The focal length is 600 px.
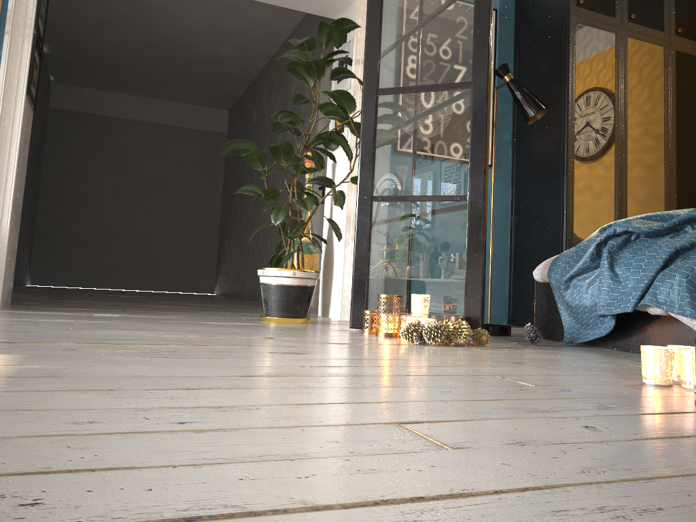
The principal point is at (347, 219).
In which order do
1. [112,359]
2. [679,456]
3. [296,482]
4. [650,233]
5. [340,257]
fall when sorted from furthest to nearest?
[340,257], [650,233], [112,359], [679,456], [296,482]

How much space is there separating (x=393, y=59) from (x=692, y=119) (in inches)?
109

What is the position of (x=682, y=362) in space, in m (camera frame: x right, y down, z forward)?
(0.84, 0.36, 1.51)

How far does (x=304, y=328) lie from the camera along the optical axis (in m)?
2.94

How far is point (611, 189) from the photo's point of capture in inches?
164

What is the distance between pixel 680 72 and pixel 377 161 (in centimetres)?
290

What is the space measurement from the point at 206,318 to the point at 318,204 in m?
0.88

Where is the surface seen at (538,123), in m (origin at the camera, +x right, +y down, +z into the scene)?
(1.38, -0.70, 4.34)

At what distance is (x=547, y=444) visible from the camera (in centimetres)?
85

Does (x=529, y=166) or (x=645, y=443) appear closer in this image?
(x=645, y=443)

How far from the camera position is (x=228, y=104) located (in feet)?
31.2

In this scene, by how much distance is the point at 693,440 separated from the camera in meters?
0.94

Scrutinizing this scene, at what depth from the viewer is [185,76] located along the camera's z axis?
27.3 ft

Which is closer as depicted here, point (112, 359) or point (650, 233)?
point (112, 359)

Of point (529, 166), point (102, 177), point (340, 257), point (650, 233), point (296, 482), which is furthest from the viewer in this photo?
point (102, 177)

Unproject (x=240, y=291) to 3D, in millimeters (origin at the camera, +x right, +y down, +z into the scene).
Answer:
(-1404, 930, 7837)

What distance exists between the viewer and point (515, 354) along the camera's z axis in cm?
220

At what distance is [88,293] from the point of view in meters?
6.24

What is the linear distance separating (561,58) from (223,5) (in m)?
3.54

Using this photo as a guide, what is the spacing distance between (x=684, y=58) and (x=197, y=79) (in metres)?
6.12

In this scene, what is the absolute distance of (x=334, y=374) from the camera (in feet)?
4.71

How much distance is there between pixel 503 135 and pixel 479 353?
2785 millimetres

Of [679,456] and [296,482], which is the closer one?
[296,482]
